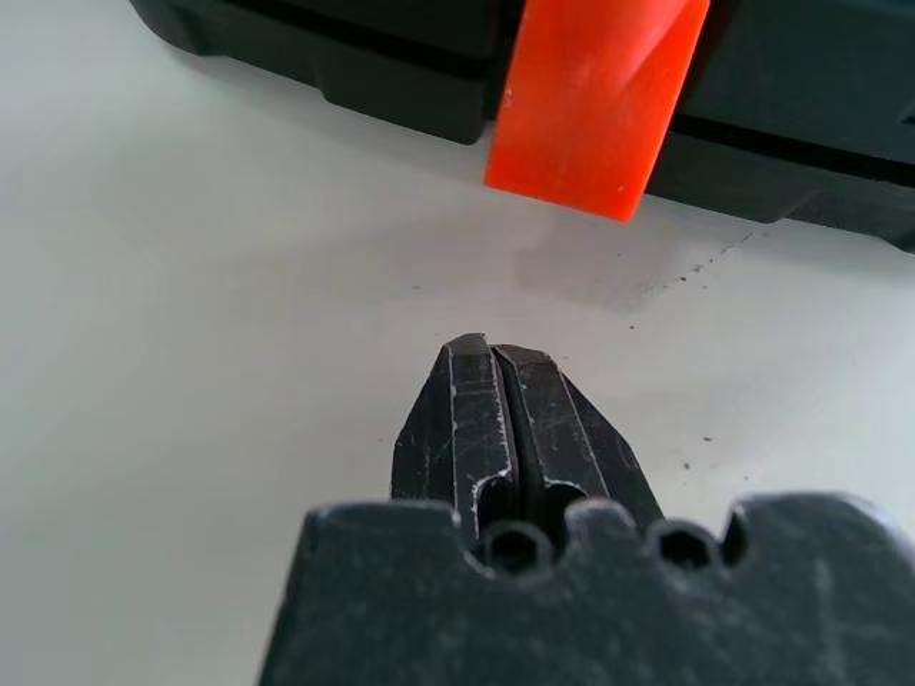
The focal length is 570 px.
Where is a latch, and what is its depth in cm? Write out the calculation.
Pixel: (595, 95)
Endpoints: (509, 70), (672, 113)
Size in the image = √((672 − 509)² + (113 − 70)²) = 169 px
True size ≈ 2.8 cm
Depth = focal length × true size ÷ size in the image = 570 × 2.8 ÷ 169 = 9.4 cm
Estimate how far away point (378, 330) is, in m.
0.12
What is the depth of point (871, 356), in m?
0.13
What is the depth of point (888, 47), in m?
0.09
